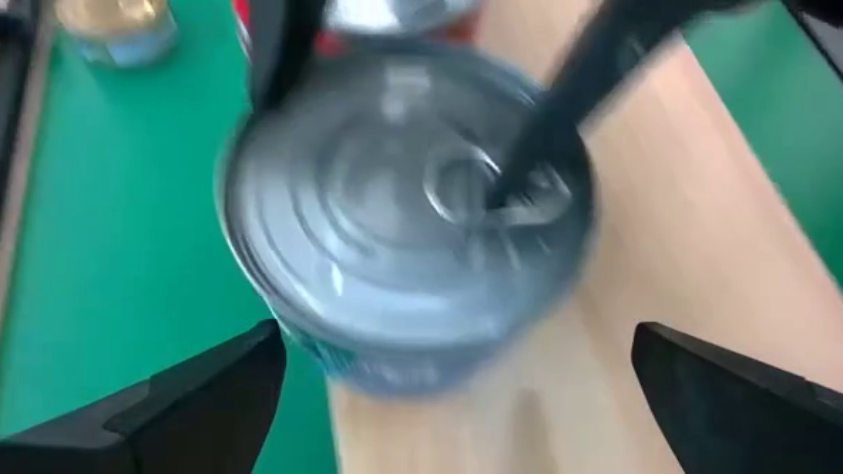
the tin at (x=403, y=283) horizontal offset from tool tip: 0.014 metres left.
